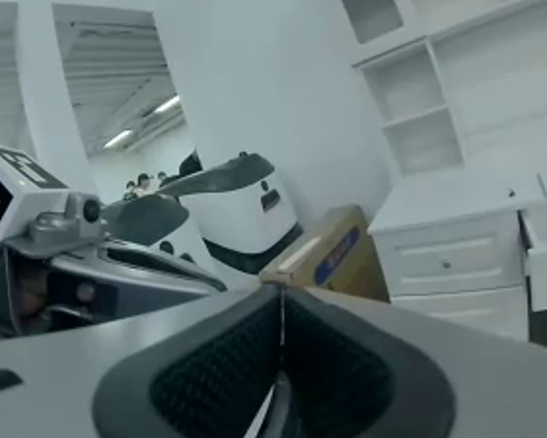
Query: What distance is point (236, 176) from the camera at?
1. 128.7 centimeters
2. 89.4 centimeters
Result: 1. 128.7 centimeters
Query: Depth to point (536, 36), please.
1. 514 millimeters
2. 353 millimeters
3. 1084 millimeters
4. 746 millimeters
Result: 4. 746 millimeters
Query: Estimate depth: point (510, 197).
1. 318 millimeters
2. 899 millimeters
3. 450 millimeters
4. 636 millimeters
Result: 4. 636 millimeters
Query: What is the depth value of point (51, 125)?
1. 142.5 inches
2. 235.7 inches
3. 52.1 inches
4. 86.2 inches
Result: 3. 52.1 inches
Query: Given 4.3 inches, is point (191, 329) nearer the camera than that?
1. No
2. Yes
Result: 2. Yes
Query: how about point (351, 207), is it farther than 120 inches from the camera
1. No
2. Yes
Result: 1. No
